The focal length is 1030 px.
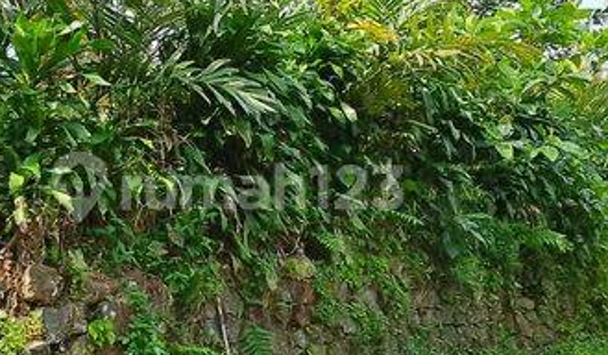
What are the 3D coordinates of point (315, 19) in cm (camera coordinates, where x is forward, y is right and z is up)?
(804, 8, 123)

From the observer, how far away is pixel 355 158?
8329mm

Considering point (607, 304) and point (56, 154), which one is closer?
point (56, 154)

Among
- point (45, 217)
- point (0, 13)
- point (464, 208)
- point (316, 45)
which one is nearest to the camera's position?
point (45, 217)

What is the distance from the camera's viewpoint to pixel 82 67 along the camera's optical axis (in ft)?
21.6

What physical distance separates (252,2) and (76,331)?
2973 millimetres

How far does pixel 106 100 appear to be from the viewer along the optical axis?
6630 millimetres

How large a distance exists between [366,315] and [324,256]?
0.58m

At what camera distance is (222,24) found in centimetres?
696

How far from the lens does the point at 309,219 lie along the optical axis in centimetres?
752

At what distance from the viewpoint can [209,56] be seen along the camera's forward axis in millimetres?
6999

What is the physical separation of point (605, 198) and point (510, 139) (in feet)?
6.06

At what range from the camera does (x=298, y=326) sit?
7.27 metres

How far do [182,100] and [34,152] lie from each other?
1.46 metres

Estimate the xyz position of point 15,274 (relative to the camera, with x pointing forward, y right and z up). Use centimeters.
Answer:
(551, -157, -53)

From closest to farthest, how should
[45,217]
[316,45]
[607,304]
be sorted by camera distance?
1. [45,217]
2. [316,45]
3. [607,304]

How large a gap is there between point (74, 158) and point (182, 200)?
0.88 m

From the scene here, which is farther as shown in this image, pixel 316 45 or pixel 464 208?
pixel 464 208

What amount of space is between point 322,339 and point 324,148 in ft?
4.74

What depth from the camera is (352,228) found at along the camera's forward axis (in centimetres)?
801

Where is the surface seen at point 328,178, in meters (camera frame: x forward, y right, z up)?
(7.92, 0.18, -0.01)

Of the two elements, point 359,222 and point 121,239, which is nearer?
point 121,239

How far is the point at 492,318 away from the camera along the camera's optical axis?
9.94 metres
